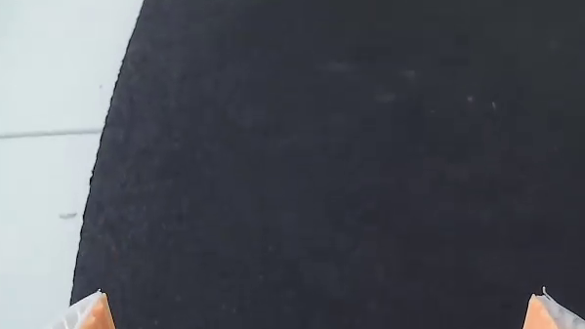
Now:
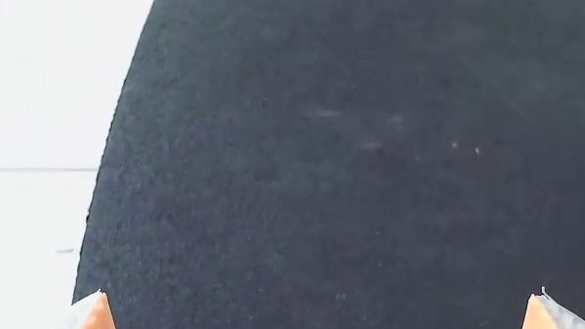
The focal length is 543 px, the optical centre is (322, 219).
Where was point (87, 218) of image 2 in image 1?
[90, 180]
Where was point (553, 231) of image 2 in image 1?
[571, 190]
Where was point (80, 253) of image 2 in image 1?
[83, 216]
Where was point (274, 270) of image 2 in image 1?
[283, 229]
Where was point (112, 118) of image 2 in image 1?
[117, 78]
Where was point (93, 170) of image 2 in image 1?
[96, 131]
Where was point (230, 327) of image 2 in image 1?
[238, 289]
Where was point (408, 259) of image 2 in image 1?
[422, 216]
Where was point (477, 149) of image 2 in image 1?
[493, 105]
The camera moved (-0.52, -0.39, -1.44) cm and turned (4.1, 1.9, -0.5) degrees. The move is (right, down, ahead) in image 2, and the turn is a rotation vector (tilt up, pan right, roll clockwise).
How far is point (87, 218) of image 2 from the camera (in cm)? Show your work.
Match in image 1: (90, 180)
Lens distortion: too large to triangulate
Depth ≈ 38.8 cm
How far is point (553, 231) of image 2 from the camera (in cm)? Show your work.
Match in image 1: (571, 190)
Lens distortion: too large to triangulate
Depth ≈ 39.5 cm
